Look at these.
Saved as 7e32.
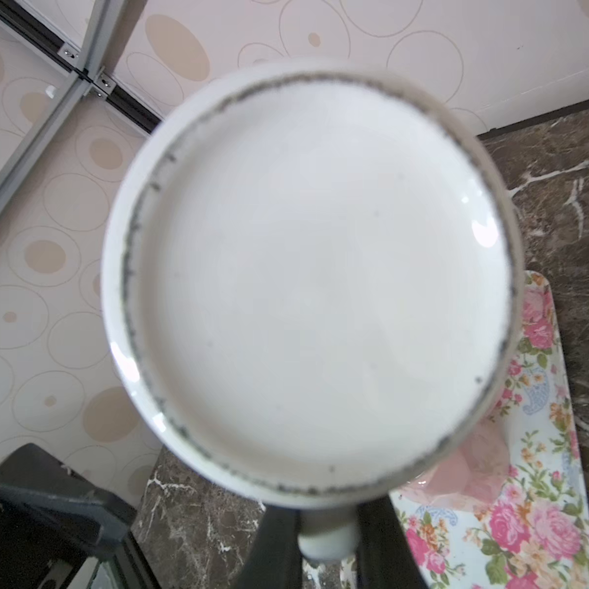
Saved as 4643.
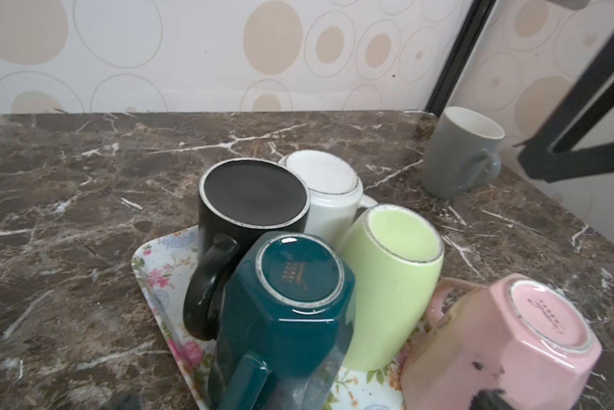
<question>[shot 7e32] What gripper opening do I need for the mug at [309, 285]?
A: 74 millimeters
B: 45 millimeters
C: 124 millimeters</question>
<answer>A: 74 millimeters</answer>
